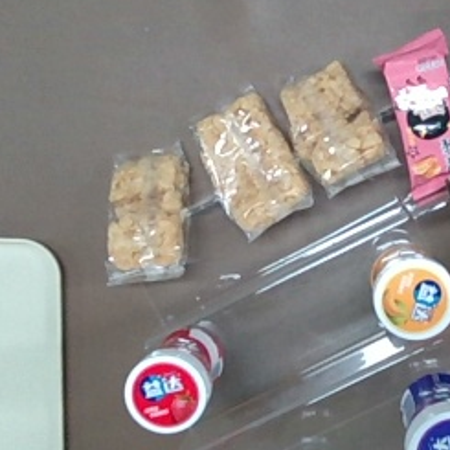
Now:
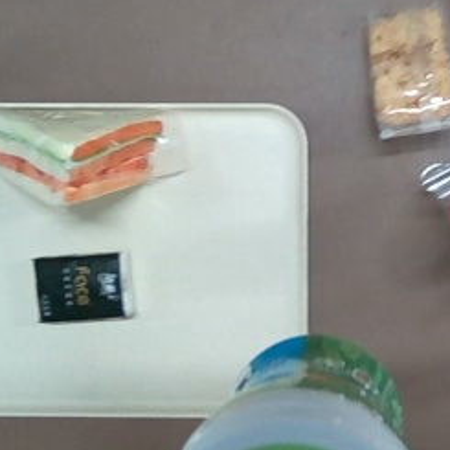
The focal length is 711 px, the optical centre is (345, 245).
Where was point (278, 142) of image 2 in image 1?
[36, 273]
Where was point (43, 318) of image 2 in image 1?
out of view
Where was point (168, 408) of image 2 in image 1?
out of view
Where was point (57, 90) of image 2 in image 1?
out of view
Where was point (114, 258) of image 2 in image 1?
out of view
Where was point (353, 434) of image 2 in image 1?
out of view
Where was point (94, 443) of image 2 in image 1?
out of view
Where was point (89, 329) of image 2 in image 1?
out of view
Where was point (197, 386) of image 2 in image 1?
out of view
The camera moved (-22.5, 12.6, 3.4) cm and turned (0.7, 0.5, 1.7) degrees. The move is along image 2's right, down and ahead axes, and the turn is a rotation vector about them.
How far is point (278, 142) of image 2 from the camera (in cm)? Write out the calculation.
In image 1: (36, 273)
Lens distortion: small
Without the rotation = (36, 273) rotated by (-0.7, -0.5, -1.7) degrees = (29, 291)
Parallax in x = 29 - 278 = -249 px
Pixels from centre = 29 - 345 = -316 px
Depth = (focal length * move right - pixels from centre * move ahead) / parallax = (711 * (-22.5) - (-316) * 3.4) / (-249) = (-15997.5 - (-1074.4)) / (-249) = -14923.1 / (-249) = 59.9 cm
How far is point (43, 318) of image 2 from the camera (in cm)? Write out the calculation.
In image 1: out of view, so can't triangulate
Depth by eye ≈ 58.0 cm
